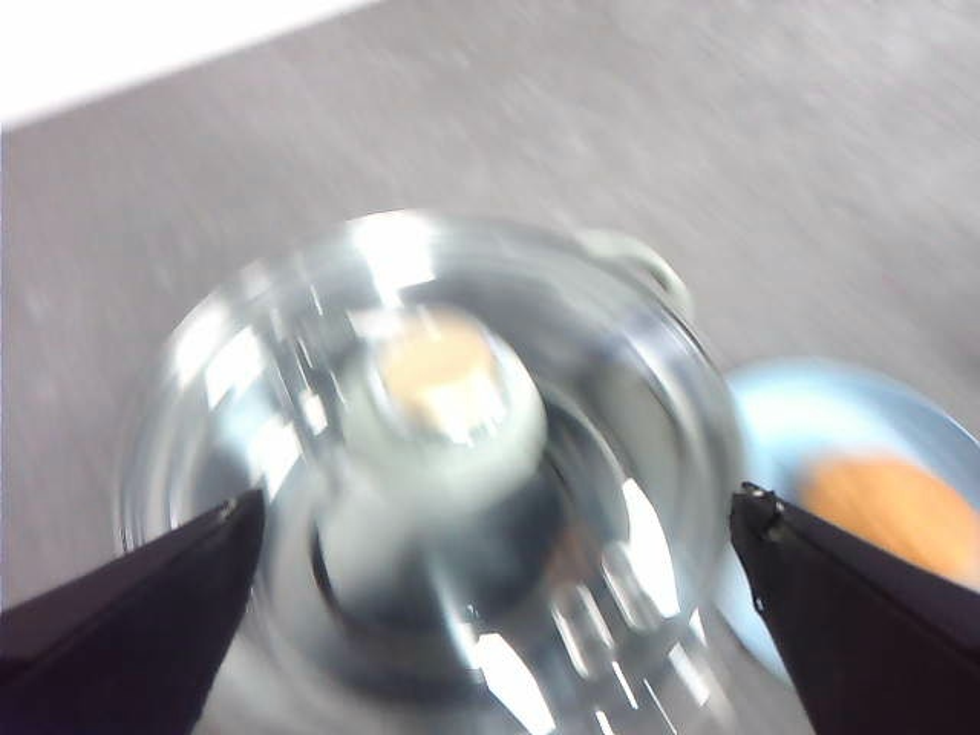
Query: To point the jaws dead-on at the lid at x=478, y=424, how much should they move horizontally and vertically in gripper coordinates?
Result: It's 0.8 cm left and 2.8 cm down in the gripper's frame.
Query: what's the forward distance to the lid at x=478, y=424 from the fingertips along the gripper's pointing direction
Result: Approximately 9.7 cm.
